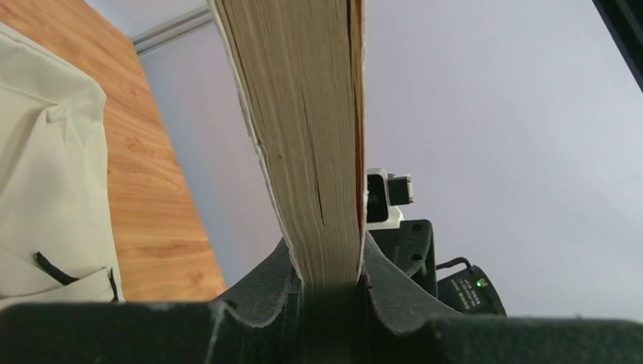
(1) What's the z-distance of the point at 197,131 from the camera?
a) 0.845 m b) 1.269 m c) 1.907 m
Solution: a
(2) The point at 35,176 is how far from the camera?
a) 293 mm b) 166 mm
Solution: a
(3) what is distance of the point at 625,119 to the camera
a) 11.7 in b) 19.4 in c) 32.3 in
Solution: c
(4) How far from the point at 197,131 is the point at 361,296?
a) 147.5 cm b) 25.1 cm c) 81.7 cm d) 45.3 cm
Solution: c
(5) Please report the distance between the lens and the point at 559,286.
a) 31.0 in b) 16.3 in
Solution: a
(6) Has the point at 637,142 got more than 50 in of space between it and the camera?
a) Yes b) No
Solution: b
